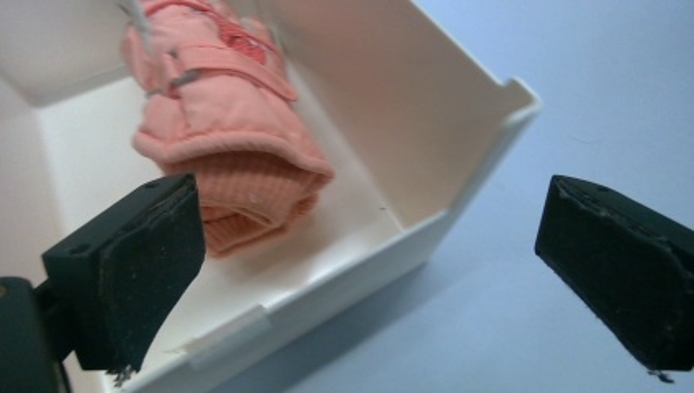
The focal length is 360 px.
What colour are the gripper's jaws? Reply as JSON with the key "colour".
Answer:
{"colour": "black"}
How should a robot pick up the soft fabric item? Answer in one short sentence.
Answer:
Close the jaws gently around its padded middle and lift it straight up.
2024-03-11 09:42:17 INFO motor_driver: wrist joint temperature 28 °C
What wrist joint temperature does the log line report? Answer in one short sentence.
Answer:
The log reports a wrist joint temperature of 28 °C.
Taking 11 centimeters as the threshold, is the spot at (292, 285) beyond it from the camera?
Answer:
Yes.
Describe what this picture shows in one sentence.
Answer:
A gripper with two dark jaws is held over an open white container with a pink fabric item inside, on a pale blue surface.
Is the camera more than 10 centimeters away from the rolled pink quilted garment at (225, 154)?
Answer:
Yes.
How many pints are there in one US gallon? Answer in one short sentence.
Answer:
There are 8 pints in one US gallon.
Guess how far the white rectangular box at (457, 154) is from the lens. Report lengths in cm. Leave out the unit.
Answer:
17.4
